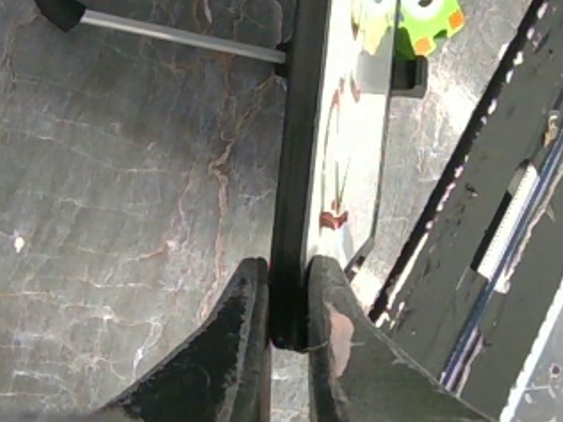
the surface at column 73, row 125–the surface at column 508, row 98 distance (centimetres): 24.0
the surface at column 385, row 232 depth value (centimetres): 36.5
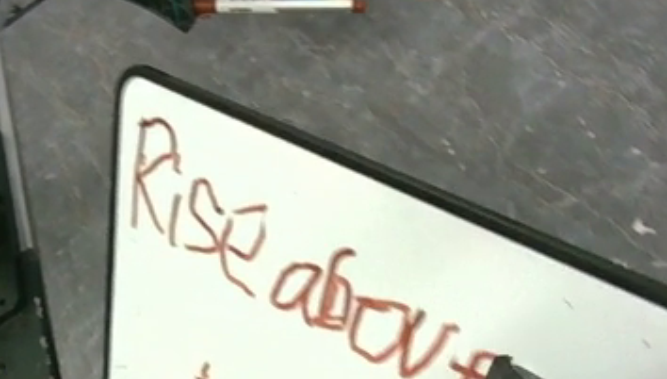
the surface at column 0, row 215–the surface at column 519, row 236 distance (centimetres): 46.8
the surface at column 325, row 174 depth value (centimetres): 31.6
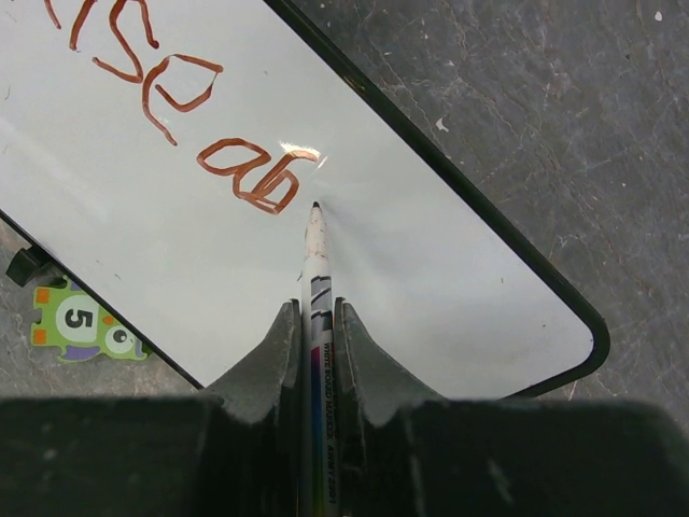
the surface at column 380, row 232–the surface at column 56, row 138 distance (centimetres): 16.5
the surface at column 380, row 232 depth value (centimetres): 18.9
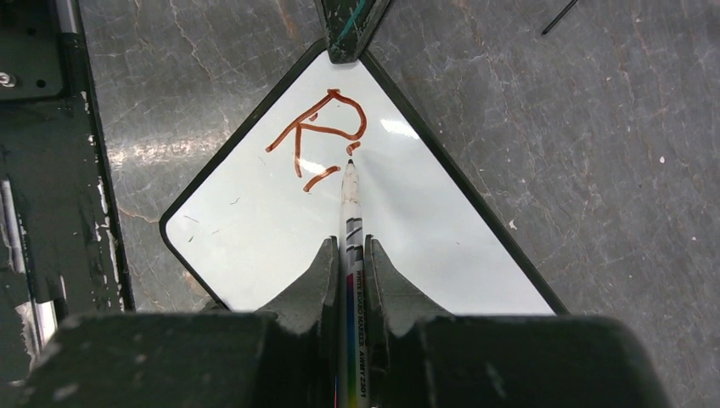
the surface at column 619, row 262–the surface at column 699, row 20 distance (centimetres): 29.9
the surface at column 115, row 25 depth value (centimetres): 29.8
